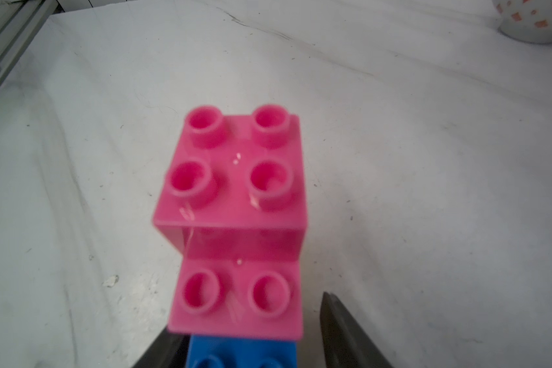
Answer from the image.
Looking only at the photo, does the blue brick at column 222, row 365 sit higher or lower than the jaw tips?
lower
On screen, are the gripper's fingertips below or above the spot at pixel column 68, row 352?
above
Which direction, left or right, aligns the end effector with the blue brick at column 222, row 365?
left
